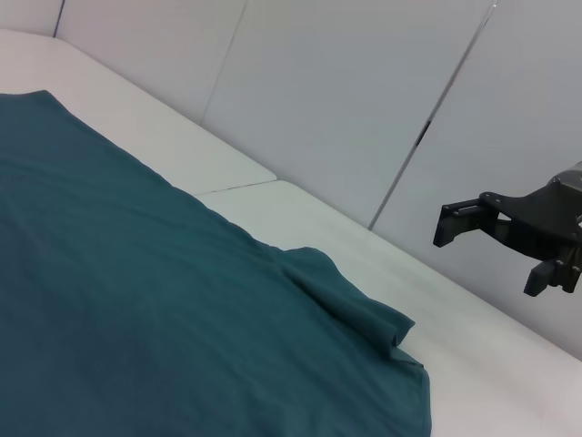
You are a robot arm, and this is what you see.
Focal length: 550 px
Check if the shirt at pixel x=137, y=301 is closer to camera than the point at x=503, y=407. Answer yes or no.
yes
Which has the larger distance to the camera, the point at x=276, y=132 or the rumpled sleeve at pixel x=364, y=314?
point at x=276, y=132
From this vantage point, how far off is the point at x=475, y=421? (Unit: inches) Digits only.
21.3
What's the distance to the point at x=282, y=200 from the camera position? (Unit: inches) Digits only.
34.5
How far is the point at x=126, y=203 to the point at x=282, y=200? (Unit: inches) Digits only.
11.7
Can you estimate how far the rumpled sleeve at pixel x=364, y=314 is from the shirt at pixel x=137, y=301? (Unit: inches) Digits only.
9.3
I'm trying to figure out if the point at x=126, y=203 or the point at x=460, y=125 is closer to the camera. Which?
point at x=126, y=203
